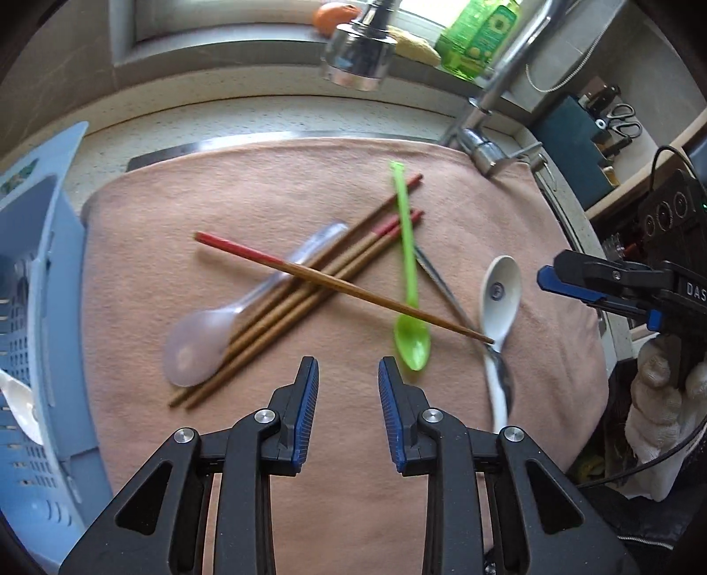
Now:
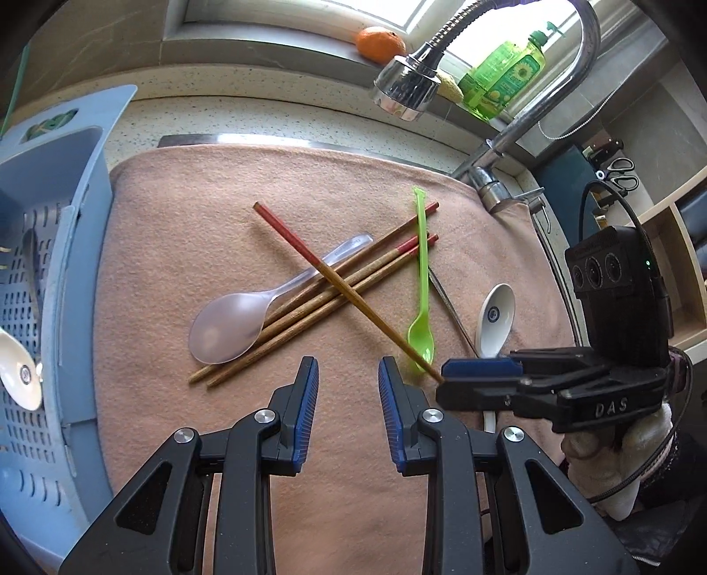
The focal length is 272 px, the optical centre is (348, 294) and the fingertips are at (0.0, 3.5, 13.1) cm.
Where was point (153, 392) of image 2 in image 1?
[139, 419]
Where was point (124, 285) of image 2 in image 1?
[101, 319]
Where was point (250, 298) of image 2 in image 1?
[216, 314]
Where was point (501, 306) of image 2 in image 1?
[505, 281]
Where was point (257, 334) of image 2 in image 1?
[226, 350]
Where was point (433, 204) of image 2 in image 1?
[415, 176]
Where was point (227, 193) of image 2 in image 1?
[186, 207]
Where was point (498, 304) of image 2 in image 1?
[501, 279]
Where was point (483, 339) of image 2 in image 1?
[487, 321]
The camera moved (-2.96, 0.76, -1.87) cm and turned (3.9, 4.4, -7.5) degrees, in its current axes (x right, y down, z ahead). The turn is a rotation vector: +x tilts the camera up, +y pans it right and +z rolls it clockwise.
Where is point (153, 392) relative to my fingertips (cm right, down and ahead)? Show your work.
Match in image 1: (139, 419)
Lens distortion: too large to triangulate
Depth: about 11.3 cm
Right of the camera: about -10.6 cm
Down from the camera: about 5.3 cm
From the fingertips = (right, down, depth) - fingertips = (-10.6, 5.3, 11.3) - (0.0, 3.5, 13.1) = (-10.6, 1.8, -1.8) cm
Between the fingers? no
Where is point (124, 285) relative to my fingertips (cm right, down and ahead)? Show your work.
Match in image 1: (101, 319)
Lens distortion: too large to triangulate
Depth: about 12.4 cm
Right of the camera: about -13.6 cm
Down from the camera: about -0.6 cm
From the fingertips = (right, down, depth) - fingertips = (-13.6, -0.6, 12.4) - (0.0, 3.5, 13.1) = (-13.6, -4.1, -0.7) cm
Between the fingers? no
